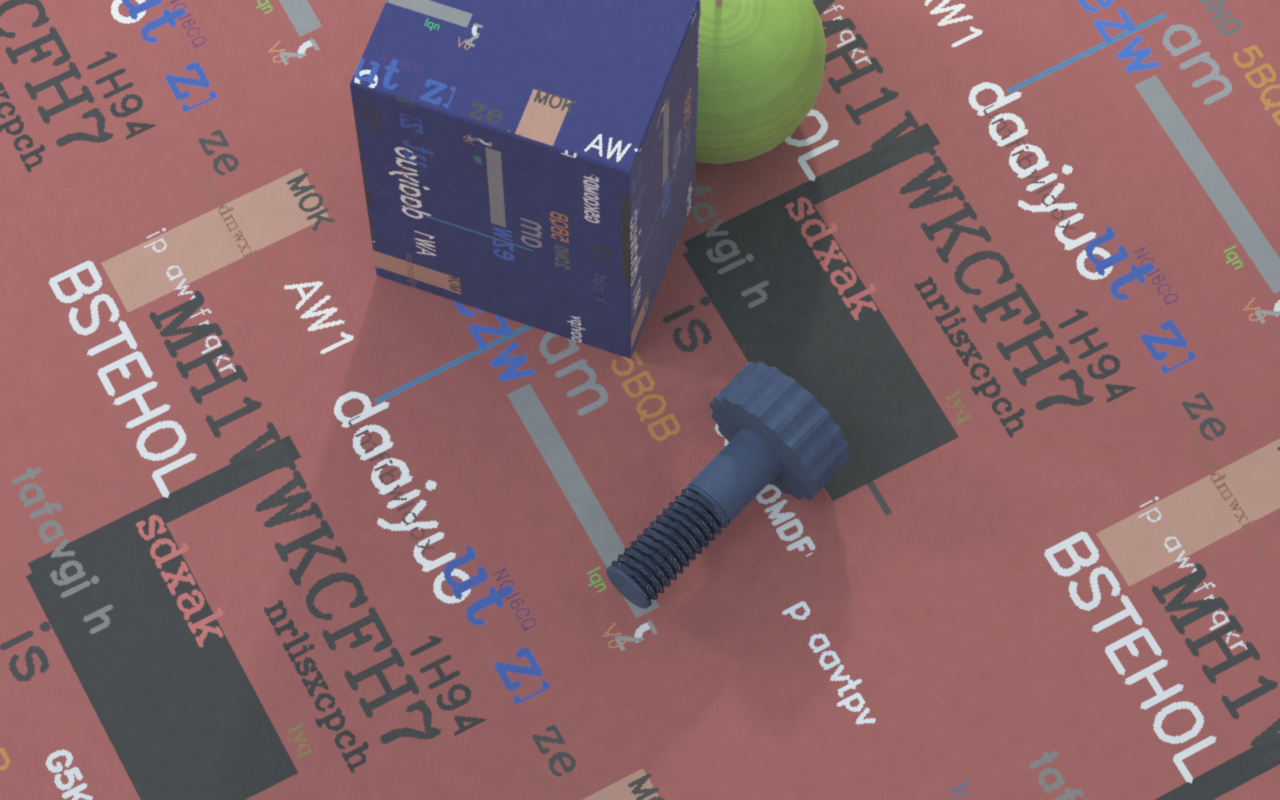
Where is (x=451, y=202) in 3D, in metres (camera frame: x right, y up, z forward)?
(-0.063, 0.066, 1.308)

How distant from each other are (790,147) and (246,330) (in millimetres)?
206

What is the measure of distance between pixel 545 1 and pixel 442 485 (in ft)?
0.608

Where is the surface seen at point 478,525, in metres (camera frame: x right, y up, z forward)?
(-0.056, -0.043, 1.349)

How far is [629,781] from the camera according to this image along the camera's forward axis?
51.64 inches

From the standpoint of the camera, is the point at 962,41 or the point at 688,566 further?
the point at 962,41

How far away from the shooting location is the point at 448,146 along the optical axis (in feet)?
4.168

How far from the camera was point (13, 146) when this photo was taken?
4.616 feet

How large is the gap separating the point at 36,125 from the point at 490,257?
0.618 ft

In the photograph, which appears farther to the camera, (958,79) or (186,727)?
(958,79)

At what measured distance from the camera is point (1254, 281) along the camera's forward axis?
1.386 metres

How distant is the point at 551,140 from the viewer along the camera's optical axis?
124.6 cm

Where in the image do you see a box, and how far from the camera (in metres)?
(531,155), 1.255 metres

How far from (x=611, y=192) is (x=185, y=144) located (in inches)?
8.49

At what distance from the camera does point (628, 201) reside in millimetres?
1260

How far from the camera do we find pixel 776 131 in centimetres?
136.5

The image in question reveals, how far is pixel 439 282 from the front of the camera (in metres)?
1.372
